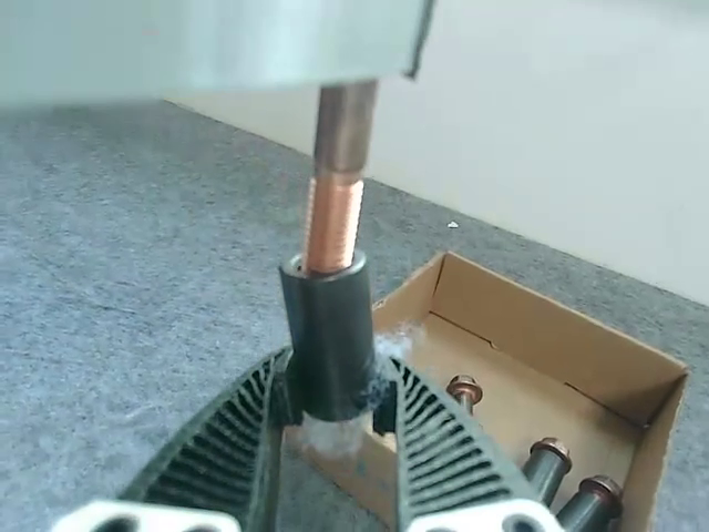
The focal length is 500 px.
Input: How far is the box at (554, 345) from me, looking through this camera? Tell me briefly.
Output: About 29.7 cm from the camera.
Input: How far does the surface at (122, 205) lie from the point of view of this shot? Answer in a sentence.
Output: The depth is 41.9 cm.
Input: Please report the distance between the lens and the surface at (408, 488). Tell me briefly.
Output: About 8.2 cm from the camera.
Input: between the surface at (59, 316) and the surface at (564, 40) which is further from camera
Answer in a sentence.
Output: The surface at (564, 40) is further.
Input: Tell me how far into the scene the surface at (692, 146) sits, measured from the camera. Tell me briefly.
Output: Depth: 36.4 cm.
